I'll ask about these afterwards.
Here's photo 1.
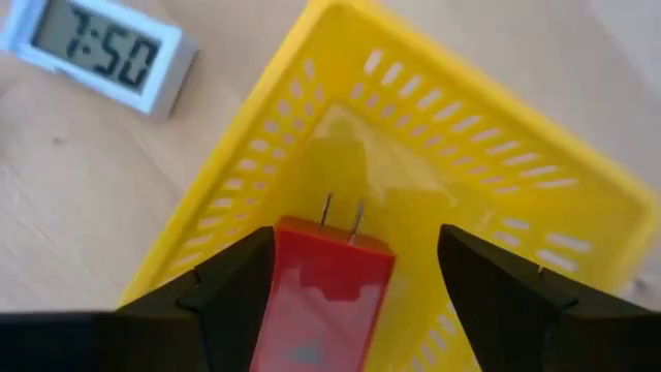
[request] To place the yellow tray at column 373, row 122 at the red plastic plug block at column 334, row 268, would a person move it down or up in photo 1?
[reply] Down
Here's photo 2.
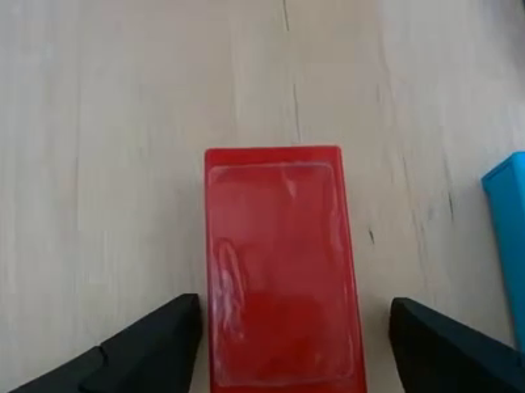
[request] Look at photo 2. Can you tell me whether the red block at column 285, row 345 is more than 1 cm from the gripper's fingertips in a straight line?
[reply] Yep
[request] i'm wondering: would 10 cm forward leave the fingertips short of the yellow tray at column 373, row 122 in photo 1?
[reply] Nope
